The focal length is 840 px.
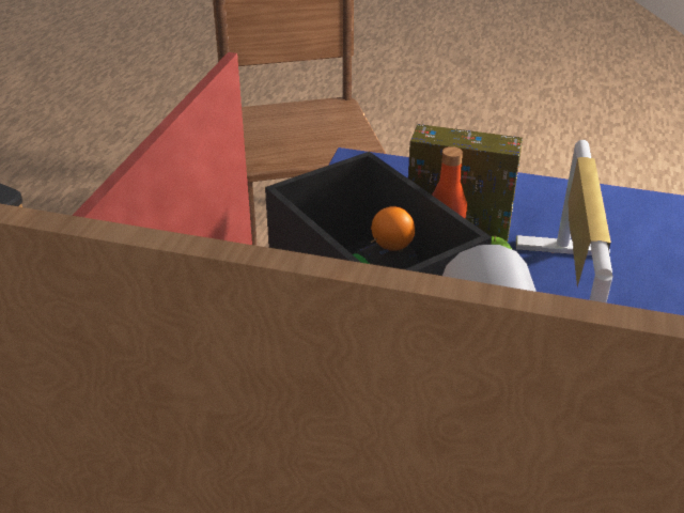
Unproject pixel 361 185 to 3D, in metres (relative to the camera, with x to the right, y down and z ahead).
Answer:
(0.033, -0.120, 1.416)

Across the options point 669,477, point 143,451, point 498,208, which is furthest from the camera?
point 498,208

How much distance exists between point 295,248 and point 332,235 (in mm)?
155

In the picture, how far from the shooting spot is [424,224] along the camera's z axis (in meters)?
1.318

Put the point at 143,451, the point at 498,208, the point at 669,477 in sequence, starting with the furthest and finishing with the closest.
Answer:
the point at 498,208, the point at 143,451, the point at 669,477

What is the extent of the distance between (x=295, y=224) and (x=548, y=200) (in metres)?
0.572

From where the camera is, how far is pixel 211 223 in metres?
1.714

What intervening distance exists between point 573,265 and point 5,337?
40.84 inches

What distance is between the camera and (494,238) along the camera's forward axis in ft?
4.513

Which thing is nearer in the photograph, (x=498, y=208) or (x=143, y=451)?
(x=143, y=451)

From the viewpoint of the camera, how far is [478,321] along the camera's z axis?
48.8cm

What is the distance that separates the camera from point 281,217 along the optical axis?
1.298 m

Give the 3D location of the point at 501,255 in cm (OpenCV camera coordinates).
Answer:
(13.1, 0.0, 68.5)

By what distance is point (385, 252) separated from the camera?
128.5 cm

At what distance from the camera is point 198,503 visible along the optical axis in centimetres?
67.2

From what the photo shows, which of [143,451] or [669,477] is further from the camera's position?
[143,451]

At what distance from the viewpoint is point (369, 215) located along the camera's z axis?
1452mm

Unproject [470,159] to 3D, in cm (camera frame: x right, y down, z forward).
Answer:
(20.7, -15.5, 134.7)

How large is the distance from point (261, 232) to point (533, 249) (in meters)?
1.591

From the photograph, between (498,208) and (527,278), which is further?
(498,208)

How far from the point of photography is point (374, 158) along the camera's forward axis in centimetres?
138.2

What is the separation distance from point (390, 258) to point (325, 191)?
174 millimetres

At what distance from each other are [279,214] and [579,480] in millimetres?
825
